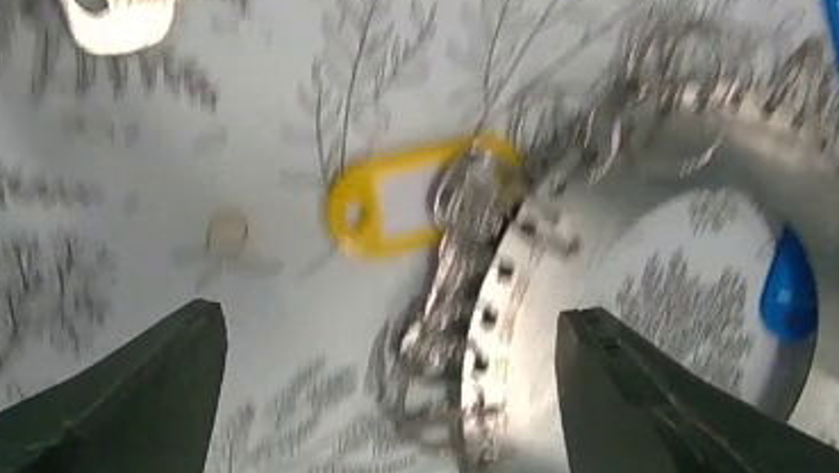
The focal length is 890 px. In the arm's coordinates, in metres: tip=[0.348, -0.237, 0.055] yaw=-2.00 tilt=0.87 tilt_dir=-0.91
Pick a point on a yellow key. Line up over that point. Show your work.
Yellow key: at (360, 223)
Where the gripper would land: (291, 279)
Gap right in the image: about 0.015 m
Gap up in the image: about 0.011 m
Image right, in the arm's axes = (cos(yaw), sin(yaw)) = (cos(-2.00), sin(-2.00)) = (-0.416, -0.909)
Image up, in the arm's axes = (-sin(yaw), cos(yaw)) = (0.909, -0.416)
Move = gap right * image right + gap up * image up = 0.015 * (-0.416, -0.909) + 0.011 * (0.909, -0.416) = (0.004, -0.018) m
New position = tip + move = (0.348, -0.237) + (0.004, -0.018) = (0.352, -0.255) m
Distance to move = sqrt(0.004^2 + (-0.018)^2) = 0.018 m
Lined up before moving (within 0.02 m)? 0.018 < 0.02, so yes
